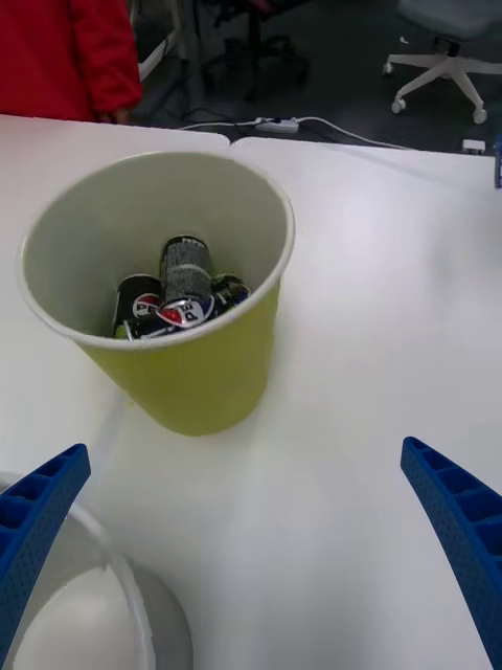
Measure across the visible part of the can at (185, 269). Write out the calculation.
Physical span ≈ 4.7 cm
Endpoints: (160, 269), (210, 269)
Span in pixels = 210 - 160 = 50 px
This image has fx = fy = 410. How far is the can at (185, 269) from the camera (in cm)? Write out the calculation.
Distance = focal length · physical span / span in pixels = 410 · 4.7 / 50 = 38.5 cm
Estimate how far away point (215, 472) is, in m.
0.432
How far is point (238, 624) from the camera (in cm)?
35.8
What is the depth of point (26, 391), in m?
0.500
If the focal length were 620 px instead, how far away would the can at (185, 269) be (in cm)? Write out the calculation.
Distance = focal length · physical span / span in pixels = 620 · 4.7 / 50 = 58.3 cm
